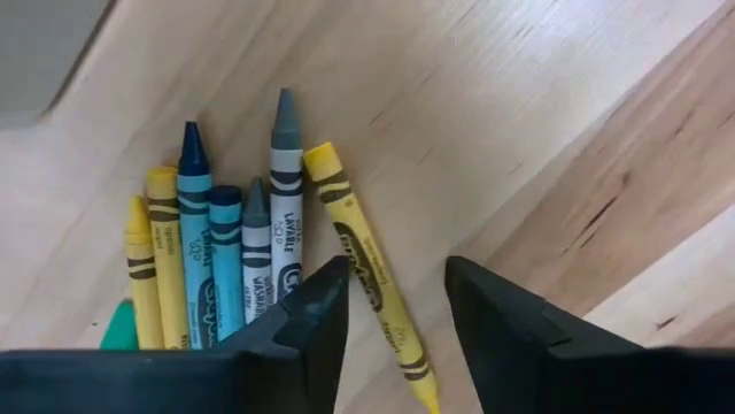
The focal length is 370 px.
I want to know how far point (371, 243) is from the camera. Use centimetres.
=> It's roughly 10.0 centimetres from the lens.
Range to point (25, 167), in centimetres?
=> Around 10.1 centimetres.
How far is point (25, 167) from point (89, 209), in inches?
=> Straight line: 0.8 inches.
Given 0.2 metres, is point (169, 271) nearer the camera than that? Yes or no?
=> yes
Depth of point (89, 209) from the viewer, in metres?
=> Point (89, 209) sits about 0.104 metres away.
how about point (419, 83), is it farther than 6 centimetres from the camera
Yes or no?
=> yes
